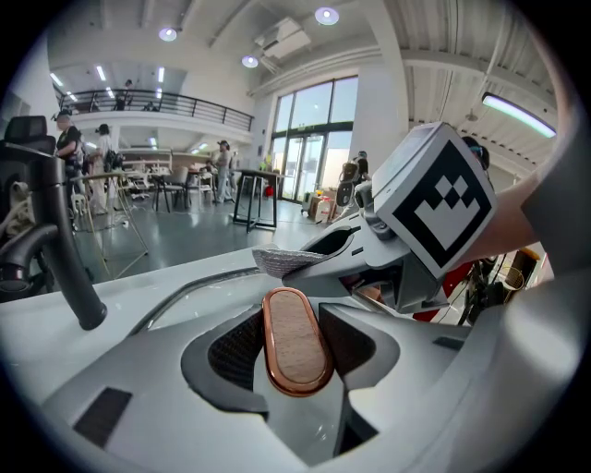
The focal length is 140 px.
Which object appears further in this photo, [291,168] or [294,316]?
[291,168]

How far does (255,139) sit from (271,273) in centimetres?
670.0

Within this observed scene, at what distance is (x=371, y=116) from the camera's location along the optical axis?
8.314 ft

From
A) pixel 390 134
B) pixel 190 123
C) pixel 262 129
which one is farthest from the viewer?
pixel 262 129

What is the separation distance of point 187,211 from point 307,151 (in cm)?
390.8

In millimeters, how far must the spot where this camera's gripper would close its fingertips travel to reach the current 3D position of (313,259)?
44

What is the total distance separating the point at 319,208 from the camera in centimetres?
293.7

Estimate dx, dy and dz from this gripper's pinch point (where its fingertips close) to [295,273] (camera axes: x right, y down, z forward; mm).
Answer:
(-4, -10, 34)

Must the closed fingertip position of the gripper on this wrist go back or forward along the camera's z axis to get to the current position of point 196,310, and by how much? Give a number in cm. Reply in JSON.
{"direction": "forward", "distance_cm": 3.3}

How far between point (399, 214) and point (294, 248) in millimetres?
1526

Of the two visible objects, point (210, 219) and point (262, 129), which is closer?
point (210, 219)

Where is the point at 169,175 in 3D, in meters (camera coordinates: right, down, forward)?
(-1.973, -0.923, 1.728)

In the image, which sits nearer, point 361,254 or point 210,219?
point 361,254

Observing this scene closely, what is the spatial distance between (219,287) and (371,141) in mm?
3963

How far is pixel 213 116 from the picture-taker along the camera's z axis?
4.07m

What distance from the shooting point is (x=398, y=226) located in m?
0.07

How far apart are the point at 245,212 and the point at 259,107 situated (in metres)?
5.64

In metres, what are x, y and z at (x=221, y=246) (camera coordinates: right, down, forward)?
(-0.706, 0.133, 1.307)

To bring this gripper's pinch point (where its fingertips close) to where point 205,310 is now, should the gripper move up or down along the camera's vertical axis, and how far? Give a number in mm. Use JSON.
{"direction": "down", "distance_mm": 46}

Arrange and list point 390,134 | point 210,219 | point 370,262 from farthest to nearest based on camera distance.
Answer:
1. point 390,134
2. point 210,219
3. point 370,262

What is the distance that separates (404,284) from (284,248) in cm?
147.1

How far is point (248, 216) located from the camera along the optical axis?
65.51 inches

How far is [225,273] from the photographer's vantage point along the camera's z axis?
0.21m

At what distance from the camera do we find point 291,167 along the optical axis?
4.74 m

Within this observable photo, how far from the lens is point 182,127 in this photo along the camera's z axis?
3.36 meters

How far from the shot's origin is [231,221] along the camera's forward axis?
2.04m

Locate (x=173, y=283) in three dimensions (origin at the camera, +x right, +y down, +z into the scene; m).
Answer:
(-0.173, 0.074, 0.161)
